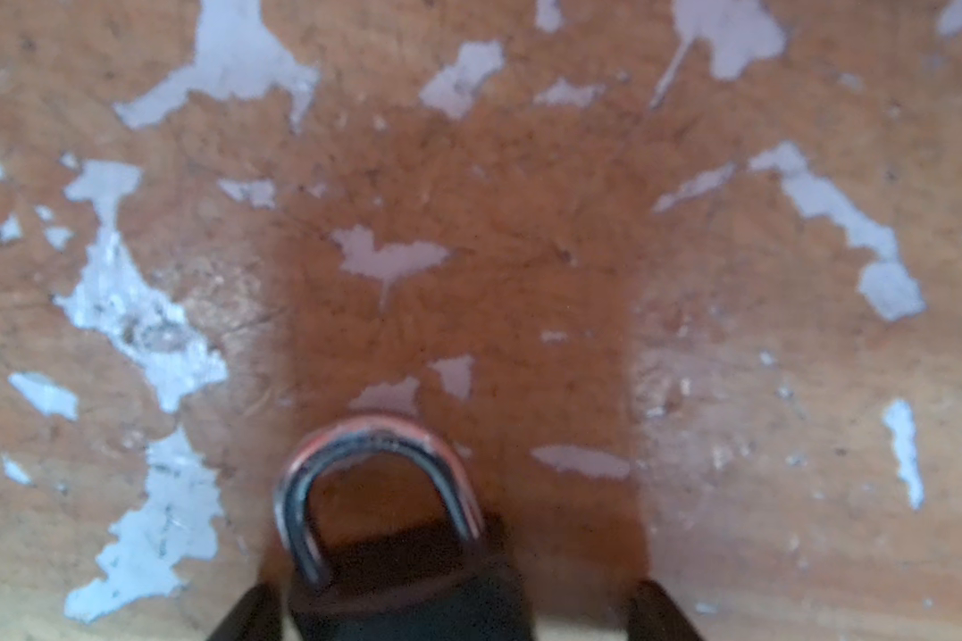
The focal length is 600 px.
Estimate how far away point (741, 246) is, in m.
0.08
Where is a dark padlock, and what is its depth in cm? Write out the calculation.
Location: (409, 609)
Edge pixels: (293, 620), (504, 542)
Apparent size = √((504 - 293)² + (620 - 542)²) = 225 px
Real size ≈ 3.2 cm
Distance from the camera = focal length × real size / apparent size = 600 × 3.2 / 225 = 8.5 cm
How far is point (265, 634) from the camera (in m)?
0.09
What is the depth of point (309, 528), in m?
0.09
